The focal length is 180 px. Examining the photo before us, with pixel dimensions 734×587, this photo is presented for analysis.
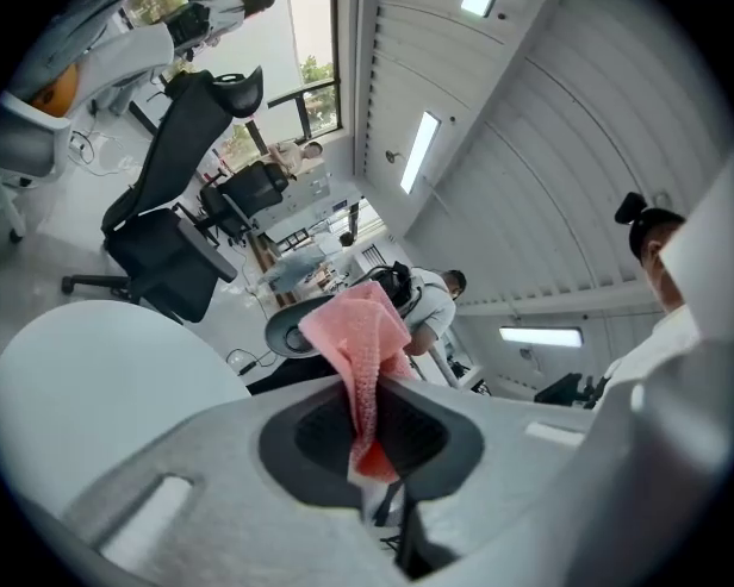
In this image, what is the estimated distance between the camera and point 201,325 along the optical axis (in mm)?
1090

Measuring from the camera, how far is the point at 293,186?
2.568 meters

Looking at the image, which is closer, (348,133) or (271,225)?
(348,133)

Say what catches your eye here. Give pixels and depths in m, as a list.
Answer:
- cloth (361,330): 0.096 m

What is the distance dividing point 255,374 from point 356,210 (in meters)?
4.496

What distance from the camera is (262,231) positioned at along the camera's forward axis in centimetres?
309.8

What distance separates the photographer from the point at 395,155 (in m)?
2.058

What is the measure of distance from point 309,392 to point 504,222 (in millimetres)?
2336

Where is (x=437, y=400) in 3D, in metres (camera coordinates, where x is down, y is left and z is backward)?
(0.045, -0.030, -0.067)

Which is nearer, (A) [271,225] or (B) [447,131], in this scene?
(B) [447,131]

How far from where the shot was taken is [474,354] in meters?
3.629

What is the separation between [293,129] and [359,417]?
360.5cm

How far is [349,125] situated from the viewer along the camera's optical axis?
2.379 metres

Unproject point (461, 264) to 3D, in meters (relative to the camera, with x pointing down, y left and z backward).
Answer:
(-0.452, -1.521, -2.680)

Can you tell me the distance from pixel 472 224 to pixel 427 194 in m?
0.743

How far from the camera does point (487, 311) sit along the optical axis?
2565mm

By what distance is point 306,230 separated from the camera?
4.195 m

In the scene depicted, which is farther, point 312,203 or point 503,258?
point 312,203
